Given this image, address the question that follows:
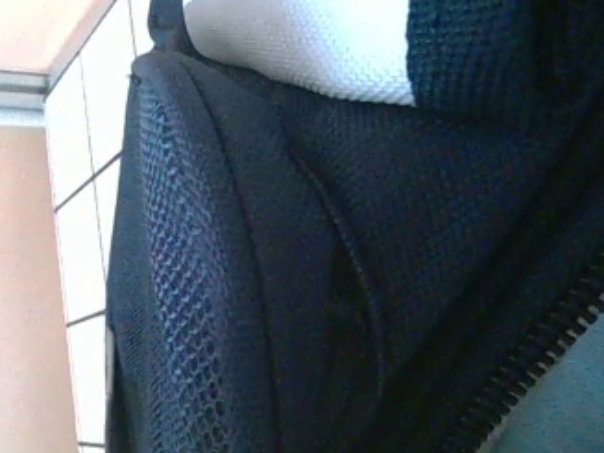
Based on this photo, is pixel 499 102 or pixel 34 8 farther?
pixel 34 8

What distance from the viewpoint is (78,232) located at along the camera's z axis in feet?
1.87

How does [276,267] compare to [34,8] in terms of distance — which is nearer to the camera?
[276,267]

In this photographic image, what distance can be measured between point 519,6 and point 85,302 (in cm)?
52.5

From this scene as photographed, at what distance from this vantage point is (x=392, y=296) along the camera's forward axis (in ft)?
0.29

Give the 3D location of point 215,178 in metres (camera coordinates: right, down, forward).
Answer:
(-0.010, -0.005, 0.081)

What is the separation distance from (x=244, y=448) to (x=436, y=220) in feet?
0.12

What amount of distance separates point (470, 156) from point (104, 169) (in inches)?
18.13

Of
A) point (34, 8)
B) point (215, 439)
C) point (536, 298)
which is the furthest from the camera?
point (34, 8)

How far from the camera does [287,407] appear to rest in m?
0.07

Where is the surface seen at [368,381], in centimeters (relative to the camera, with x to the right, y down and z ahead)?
(0.8, 1.9, 8.8)

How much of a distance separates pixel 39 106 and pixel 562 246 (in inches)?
26.14

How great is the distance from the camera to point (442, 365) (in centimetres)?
9.5

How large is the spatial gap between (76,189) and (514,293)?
1.713 ft

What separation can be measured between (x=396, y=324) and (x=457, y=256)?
0.036ft

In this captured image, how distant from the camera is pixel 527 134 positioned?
0.287 feet

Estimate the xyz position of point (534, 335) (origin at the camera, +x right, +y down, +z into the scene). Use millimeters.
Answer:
(29, 14, 93)

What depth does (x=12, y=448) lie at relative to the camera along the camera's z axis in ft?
2.01

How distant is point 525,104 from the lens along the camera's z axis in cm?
8.6

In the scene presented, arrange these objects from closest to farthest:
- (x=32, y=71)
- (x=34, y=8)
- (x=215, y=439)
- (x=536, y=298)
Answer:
(x=215, y=439) < (x=536, y=298) < (x=34, y=8) < (x=32, y=71)

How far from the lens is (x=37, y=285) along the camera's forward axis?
65.9 cm

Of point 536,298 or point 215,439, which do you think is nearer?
point 215,439

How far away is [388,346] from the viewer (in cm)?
8.9
